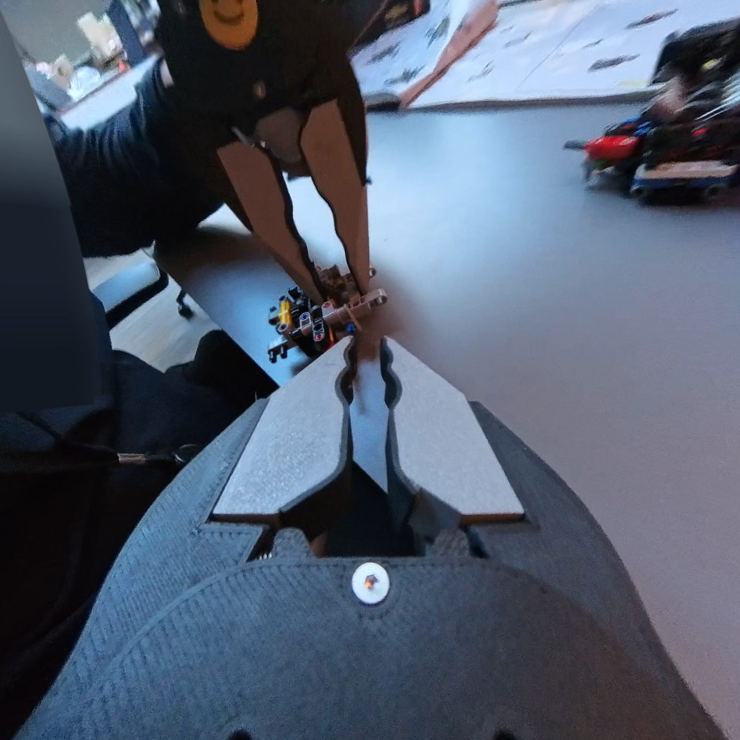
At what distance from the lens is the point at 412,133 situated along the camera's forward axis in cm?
33.6

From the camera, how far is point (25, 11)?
3573mm

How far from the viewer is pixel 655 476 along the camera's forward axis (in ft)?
0.397

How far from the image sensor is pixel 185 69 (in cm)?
14.7

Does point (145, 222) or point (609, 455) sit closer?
point (609, 455)

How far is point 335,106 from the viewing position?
0.524 ft

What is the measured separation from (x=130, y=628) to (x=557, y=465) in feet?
0.479

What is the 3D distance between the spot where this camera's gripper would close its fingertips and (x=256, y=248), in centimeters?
23.5

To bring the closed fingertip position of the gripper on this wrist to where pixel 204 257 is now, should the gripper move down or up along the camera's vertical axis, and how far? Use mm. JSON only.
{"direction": "up", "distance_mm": 114}

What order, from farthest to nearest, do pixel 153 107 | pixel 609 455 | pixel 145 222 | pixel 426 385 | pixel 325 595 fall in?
pixel 145 222 → pixel 153 107 → pixel 609 455 → pixel 426 385 → pixel 325 595

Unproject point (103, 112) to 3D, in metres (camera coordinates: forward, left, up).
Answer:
(1.088, 0.933, 0.902)

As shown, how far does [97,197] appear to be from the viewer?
31.1 cm

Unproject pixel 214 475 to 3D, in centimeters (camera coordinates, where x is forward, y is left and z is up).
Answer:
(7.1, 3.6, -2.4)

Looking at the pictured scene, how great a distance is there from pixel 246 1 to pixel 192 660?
0.752 ft

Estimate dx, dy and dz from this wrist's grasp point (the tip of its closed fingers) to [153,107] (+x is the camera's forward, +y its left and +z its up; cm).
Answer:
(9.0, 16.9, 19.1)

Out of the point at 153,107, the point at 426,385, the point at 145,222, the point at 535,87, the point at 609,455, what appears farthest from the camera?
the point at 145,222

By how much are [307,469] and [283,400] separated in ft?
0.093

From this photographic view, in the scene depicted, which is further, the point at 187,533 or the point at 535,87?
the point at 535,87

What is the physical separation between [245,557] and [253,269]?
0.964ft

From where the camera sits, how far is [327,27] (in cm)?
14.8

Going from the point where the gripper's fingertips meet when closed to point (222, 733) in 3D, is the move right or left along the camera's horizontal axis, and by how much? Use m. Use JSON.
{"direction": "left", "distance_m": 0.017}

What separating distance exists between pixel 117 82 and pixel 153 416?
1.966 metres

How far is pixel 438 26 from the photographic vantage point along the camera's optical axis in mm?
406

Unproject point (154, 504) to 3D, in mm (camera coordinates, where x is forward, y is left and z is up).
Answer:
(65, 45, -28)

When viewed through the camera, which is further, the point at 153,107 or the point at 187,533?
the point at 153,107

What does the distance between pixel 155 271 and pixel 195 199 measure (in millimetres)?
147

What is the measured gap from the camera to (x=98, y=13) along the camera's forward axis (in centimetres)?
378.9
